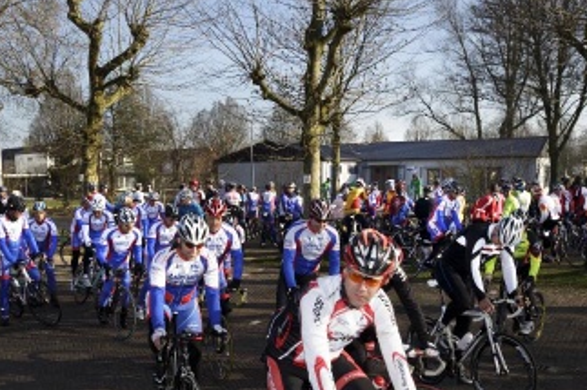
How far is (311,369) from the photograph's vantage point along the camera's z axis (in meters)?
4.03

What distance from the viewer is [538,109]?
4351cm

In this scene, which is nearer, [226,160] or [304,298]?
[304,298]

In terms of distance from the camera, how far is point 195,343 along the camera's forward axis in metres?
7.02

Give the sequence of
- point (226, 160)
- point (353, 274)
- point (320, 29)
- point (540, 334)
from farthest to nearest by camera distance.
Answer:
point (226, 160), point (320, 29), point (540, 334), point (353, 274)

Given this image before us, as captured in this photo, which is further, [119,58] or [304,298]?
[119,58]

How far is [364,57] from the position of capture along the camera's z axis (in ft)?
75.1

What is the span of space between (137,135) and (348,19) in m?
29.5

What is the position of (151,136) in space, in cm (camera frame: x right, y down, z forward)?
(-937, -377, 4896)

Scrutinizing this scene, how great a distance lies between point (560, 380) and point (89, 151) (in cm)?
1746

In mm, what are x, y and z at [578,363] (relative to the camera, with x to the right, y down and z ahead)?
(3806, 2273, 9993)

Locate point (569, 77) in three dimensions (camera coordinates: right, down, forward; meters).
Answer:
(13.74, -5.83, 38.18)

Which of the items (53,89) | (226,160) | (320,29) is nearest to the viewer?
(320,29)

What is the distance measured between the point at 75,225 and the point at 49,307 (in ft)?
7.98

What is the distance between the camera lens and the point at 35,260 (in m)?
13.3

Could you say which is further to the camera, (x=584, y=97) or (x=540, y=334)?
(x=584, y=97)

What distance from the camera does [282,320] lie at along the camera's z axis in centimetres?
466

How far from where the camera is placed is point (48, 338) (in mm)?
11979

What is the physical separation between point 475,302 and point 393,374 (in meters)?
4.32

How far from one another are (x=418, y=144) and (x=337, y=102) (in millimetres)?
47721

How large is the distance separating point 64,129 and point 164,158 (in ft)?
52.2

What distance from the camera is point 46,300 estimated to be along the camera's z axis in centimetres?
1373

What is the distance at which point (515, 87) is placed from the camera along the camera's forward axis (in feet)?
143
